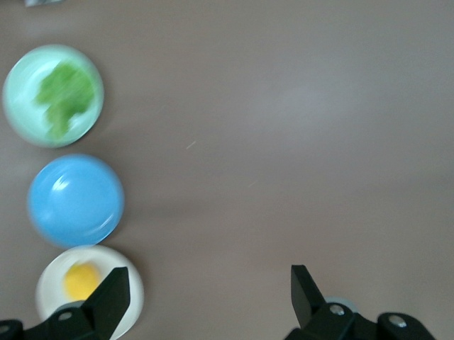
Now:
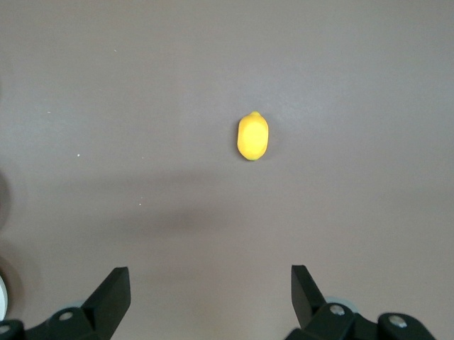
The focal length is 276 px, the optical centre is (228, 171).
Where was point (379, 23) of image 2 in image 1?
out of view
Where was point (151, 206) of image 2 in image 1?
[266, 183]
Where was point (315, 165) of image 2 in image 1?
[416, 123]
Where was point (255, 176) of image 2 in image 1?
[361, 140]
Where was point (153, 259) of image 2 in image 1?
[272, 234]
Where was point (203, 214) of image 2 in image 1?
[316, 184]
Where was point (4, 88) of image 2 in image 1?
[120, 90]
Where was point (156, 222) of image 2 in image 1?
[272, 198]
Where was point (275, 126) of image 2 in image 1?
[374, 91]
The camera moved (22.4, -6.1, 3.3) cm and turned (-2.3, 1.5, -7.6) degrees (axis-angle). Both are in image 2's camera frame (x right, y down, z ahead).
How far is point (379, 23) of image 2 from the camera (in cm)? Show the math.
In image 1: out of view, so can't triangulate
Estimated depth: about 52.1 cm
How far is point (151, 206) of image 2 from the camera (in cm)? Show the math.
In image 1: (266, 183)
Lens distortion: small
With the camera's turn undone = (266, 183) rotated by (2.3, -1.5, 7.6) degrees = (257, 176)
Disparity in x = 257 - 151 = 106 px
Pixels from centre = 257 - 228 = 29 px
Depth = (focal length * move right - pixels from centre * move ahead) / disparity = (276 * 22.4 - 29 * 3.3) / 106 = (6182.4 - 95.7) / 106 = 6086.7 / 106 = 57.4 cm
